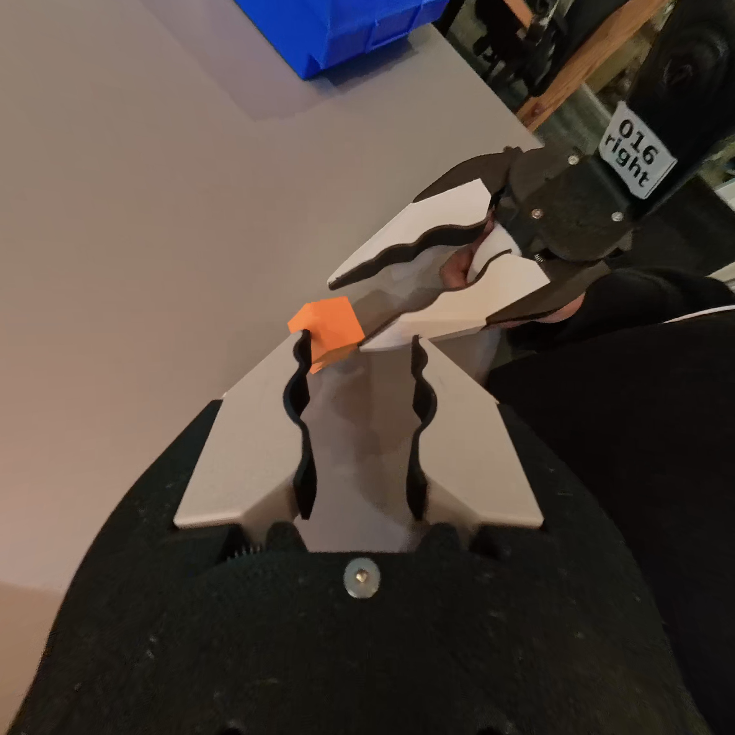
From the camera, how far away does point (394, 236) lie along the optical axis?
163mm

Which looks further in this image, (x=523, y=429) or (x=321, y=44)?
(x=321, y=44)

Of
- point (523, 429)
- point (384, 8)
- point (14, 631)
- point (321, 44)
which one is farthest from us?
point (384, 8)

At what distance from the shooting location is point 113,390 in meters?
0.171

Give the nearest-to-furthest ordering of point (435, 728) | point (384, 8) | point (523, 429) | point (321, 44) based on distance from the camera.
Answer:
point (435, 728), point (523, 429), point (321, 44), point (384, 8)

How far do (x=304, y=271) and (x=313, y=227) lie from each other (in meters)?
0.040

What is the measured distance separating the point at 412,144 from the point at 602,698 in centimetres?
39.0

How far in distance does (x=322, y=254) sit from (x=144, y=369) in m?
0.147

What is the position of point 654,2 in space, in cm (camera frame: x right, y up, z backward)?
(148.3, 188.4, -159.1)

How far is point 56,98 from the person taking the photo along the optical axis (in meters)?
0.187

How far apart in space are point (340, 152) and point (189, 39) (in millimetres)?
131

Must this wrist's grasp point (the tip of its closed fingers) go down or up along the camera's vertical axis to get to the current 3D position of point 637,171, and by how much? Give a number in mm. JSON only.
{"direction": "up", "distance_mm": 81}

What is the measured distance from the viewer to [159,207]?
0.658ft

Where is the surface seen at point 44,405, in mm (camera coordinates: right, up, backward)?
(-164, -20, -157)

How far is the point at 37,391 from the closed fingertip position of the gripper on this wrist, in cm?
17.0

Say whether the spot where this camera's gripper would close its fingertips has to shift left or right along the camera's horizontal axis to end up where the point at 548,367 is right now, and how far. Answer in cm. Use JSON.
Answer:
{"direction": "right", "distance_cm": 15.1}

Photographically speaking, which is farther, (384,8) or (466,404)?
(384,8)

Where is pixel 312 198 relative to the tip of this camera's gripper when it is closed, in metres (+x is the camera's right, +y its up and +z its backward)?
(-0.045, 0.124, -0.100)

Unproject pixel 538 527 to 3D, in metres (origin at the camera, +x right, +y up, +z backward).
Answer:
(0.034, -0.032, -0.062)

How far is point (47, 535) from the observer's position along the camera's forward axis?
14.8 centimetres

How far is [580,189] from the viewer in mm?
165

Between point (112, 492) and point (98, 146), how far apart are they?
20.9 centimetres

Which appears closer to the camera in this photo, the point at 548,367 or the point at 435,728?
the point at 435,728

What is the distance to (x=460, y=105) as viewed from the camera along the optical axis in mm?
369

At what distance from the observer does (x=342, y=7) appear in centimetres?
23.0

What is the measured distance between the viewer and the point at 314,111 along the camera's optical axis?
0.271 metres

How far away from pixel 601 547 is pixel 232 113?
1.070ft
